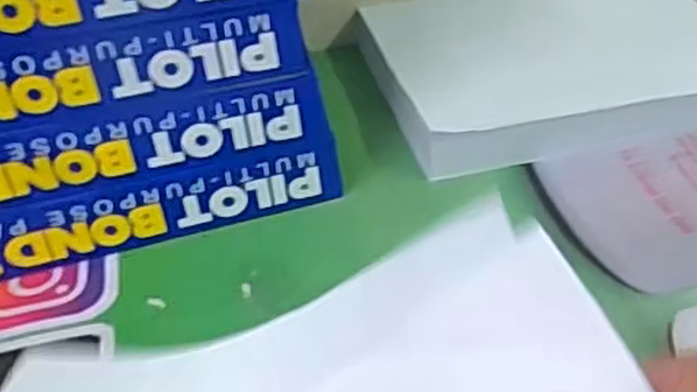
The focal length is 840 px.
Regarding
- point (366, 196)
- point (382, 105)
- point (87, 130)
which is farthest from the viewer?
point (382, 105)

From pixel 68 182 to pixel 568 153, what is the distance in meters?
0.33

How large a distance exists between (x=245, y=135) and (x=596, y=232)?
23.0 centimetres

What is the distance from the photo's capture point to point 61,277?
1.761 feet

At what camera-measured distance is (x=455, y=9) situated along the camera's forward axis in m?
0.70

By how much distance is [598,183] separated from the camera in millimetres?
568

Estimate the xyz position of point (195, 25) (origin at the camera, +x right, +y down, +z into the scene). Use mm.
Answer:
(-84, -94, 470)

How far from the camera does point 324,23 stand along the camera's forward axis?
72.5 centimetres

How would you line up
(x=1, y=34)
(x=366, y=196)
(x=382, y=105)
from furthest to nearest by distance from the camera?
(x=382, y=105) > (x=366, y=196) > (x=1, y=34)

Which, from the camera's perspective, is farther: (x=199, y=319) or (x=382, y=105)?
(x=382, y=105)

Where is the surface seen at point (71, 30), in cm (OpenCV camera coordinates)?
(-14.5, -8.7, 45.4)

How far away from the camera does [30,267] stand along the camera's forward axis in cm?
53.9

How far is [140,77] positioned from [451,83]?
0.25m

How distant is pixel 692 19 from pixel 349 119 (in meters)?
0.29

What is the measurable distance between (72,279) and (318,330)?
185 mm

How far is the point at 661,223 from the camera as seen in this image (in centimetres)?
53.4

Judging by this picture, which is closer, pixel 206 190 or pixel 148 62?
pixel 148 62

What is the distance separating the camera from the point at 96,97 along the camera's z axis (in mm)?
482

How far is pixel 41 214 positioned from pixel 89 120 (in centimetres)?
7.0

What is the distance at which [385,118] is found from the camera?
2.123 feet

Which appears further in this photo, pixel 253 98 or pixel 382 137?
pixel 382 137

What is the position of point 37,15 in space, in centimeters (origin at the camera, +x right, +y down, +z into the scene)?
(-15.8, -9.2, 44.4)

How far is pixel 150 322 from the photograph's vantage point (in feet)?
1.64
